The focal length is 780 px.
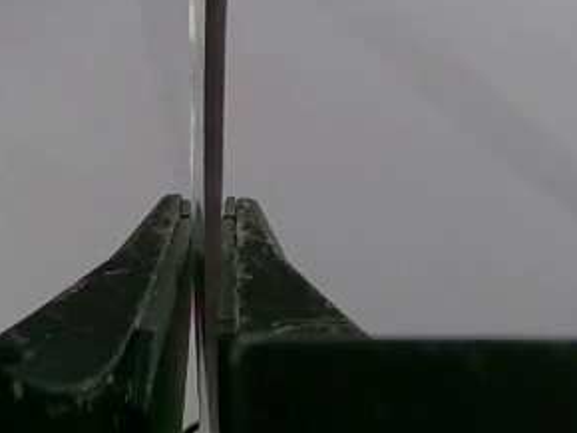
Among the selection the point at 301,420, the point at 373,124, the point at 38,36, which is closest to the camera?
the point at 301,420

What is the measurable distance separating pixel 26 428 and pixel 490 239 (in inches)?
32.67

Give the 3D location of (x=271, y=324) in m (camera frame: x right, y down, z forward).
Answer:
(-0.002, 0.011, 0.086)

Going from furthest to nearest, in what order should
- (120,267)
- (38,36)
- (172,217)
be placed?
(38,36) → (172,217) → (120,267)

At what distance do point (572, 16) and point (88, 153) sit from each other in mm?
504

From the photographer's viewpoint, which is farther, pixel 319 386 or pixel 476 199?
pixel 476 199

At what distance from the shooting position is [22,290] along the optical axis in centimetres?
80.2

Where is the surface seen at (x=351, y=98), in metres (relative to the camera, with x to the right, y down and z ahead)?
(0.062, -0.119, 0.780)

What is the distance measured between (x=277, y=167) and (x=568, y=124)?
30.3 cm

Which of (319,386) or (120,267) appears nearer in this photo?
(319,386)

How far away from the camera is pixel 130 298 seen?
9.3 cm

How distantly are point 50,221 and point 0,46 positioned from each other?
0.182m

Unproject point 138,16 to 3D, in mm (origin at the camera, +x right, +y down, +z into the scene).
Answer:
(-146, -194, 737)

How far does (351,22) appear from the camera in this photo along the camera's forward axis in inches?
29.87

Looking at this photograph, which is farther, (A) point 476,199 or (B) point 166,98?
(A) point 476,199

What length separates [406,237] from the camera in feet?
2.719

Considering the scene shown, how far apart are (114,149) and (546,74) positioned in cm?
44.3

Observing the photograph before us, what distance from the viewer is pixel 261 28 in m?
0.750

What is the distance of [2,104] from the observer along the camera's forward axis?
2.448 feet

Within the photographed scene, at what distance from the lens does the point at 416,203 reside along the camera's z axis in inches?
32.28

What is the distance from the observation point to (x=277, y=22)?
2.460 ft

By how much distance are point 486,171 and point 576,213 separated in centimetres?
10.9

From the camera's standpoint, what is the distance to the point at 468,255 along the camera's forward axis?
2.766 ft
